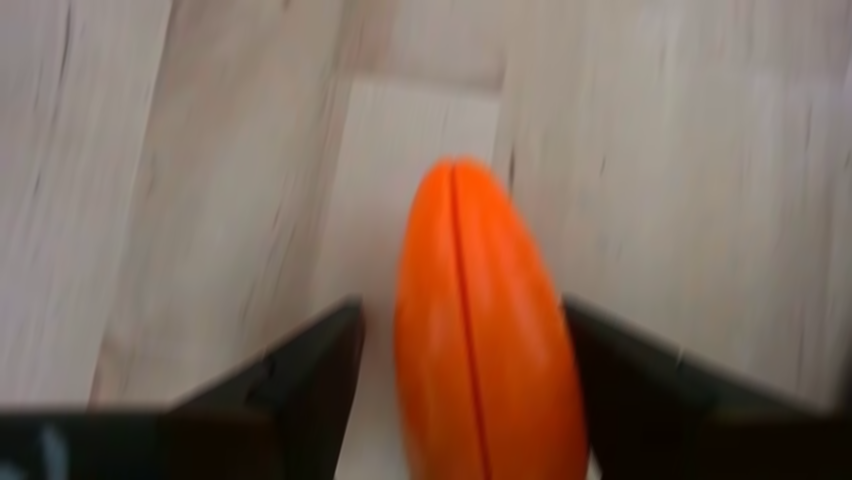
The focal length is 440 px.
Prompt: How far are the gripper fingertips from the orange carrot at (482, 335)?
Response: 1 inch

